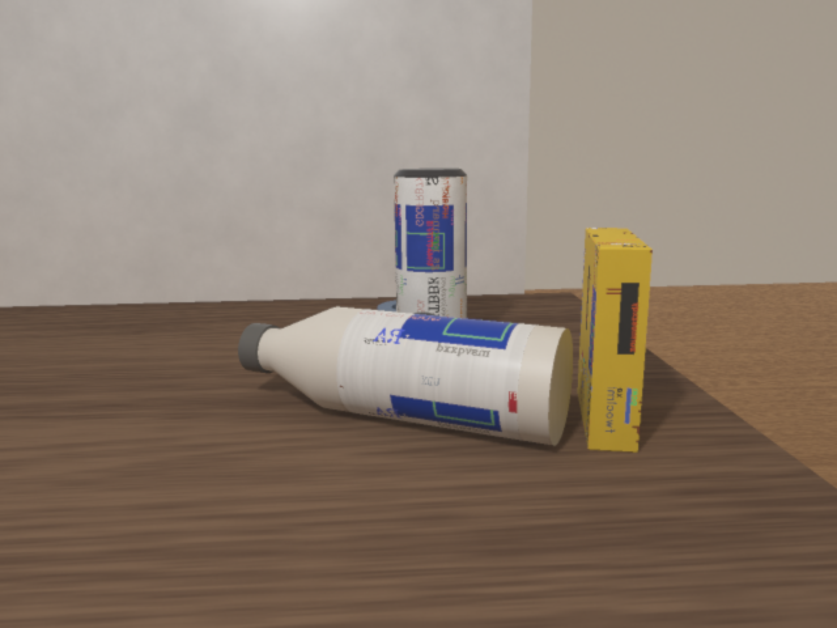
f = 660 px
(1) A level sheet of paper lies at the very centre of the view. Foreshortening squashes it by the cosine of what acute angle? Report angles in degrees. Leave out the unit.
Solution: 76
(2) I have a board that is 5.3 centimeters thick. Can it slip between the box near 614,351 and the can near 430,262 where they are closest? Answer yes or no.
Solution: yes
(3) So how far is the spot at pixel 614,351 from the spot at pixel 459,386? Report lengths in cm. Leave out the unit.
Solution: 7.6
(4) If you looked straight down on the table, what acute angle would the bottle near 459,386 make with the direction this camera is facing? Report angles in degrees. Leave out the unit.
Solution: 66
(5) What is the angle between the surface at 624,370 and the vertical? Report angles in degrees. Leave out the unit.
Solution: 0
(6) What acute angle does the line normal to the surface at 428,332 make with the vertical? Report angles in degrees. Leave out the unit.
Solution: 30
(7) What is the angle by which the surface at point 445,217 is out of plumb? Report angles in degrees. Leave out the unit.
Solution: 0
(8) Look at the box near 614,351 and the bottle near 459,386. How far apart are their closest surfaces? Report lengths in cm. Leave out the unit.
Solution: 0.7
